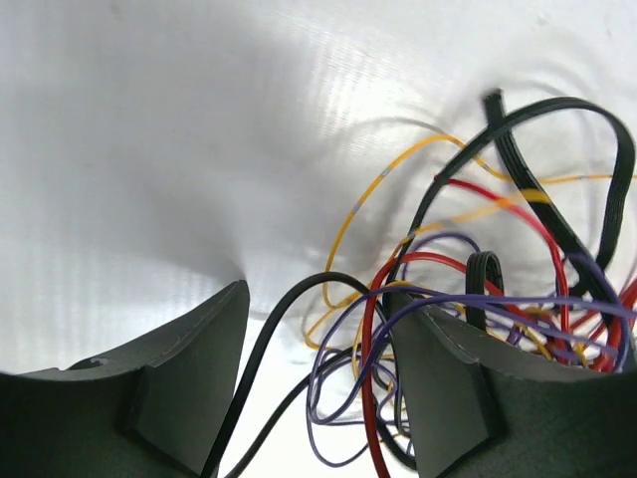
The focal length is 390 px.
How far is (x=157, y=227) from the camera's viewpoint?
0.430 feet

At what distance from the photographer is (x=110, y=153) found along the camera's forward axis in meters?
0.116

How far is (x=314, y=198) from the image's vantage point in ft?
0.455

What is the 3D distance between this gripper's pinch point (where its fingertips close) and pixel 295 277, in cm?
0.9

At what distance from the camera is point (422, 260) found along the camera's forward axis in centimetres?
16.6

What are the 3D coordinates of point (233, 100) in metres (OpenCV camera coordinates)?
(-0.022, -0.046, 0.116)

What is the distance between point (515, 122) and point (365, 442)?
184 mm

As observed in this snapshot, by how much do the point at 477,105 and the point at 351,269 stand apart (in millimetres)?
77

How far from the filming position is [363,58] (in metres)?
0.118

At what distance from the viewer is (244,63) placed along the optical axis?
0.111m

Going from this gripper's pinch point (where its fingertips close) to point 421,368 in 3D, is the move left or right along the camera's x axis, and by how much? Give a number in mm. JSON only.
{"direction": "right", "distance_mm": 32}

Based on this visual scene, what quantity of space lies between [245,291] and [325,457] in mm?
134

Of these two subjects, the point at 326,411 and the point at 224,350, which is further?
the point at 326,411

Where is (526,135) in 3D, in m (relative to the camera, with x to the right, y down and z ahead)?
(0.085, -0.045, 0.145)

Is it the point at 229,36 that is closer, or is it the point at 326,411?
the point at 229,36

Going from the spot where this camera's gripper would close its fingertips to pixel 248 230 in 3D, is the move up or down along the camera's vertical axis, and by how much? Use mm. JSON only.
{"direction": "up", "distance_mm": 25}

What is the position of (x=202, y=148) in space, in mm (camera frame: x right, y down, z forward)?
(-32, -32, 121)

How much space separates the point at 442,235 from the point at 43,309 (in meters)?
0.154

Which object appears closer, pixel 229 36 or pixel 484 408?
pixel 484 408

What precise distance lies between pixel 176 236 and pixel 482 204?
0.397 ft

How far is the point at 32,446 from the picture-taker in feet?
0.148

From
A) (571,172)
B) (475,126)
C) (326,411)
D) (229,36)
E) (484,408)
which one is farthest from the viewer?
(326,411)

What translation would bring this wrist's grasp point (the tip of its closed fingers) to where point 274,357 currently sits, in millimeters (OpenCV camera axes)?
(-13, 30, 25)

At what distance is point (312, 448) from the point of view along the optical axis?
21.4cm

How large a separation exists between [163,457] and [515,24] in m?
0.157

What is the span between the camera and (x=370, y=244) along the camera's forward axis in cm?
15.5

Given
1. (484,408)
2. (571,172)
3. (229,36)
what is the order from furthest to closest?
(571,172) → (229,36) → (484,408)
